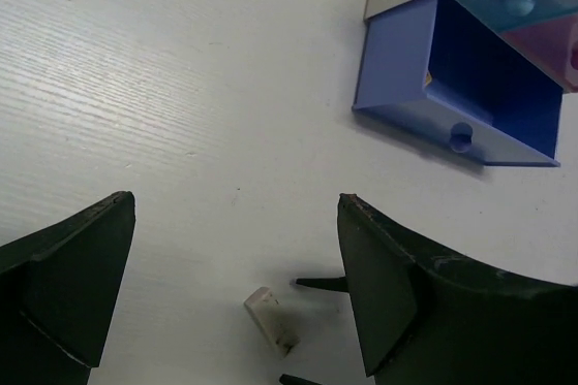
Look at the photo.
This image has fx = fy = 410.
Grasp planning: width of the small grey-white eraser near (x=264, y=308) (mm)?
It measures about 22 millimetres.
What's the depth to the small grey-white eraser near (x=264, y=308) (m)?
The small grey-white eraser near (x=264, y=308) sits about 0.300 metres away.
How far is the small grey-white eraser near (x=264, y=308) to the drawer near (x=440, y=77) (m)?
About 0.304 metres apart.
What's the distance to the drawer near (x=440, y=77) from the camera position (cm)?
I'd say 43.0 centimetres.
